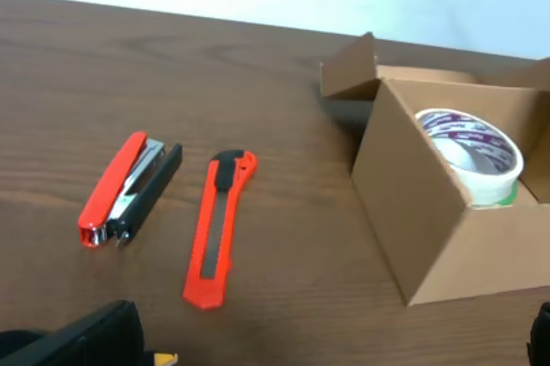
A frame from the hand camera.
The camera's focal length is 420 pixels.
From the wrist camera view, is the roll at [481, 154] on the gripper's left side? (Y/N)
N

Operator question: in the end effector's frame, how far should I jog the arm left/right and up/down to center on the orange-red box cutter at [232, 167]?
8.1 centimeters left / 7.0 centimeters down

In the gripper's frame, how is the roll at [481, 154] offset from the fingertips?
11.7 centimeters right / 5.9 centimeters down / 23.7 centimeters forward

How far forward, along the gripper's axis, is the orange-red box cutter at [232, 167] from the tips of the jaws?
23.6 centimeters

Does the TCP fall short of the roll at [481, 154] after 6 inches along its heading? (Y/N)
Y

